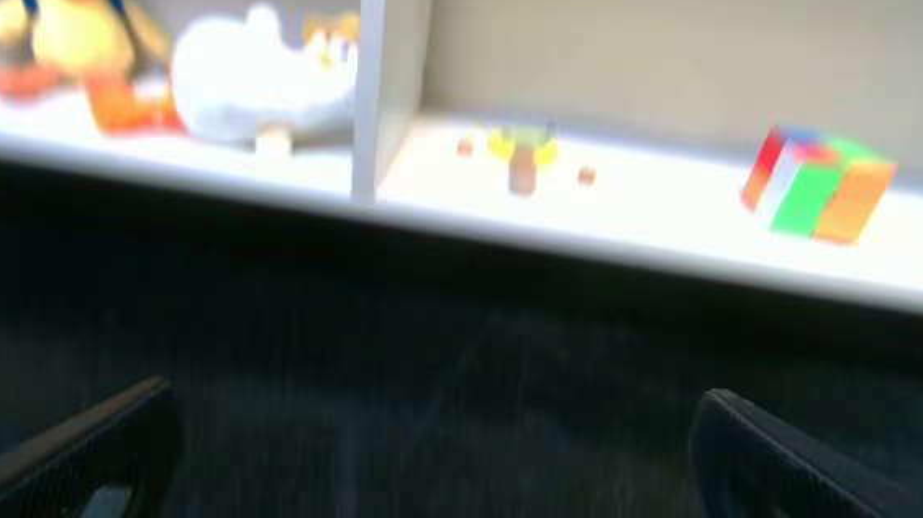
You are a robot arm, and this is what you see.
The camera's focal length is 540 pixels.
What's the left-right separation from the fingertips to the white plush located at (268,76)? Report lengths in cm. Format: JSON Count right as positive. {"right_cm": -10.1}
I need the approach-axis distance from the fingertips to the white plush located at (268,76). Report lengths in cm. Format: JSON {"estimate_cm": 23.7}
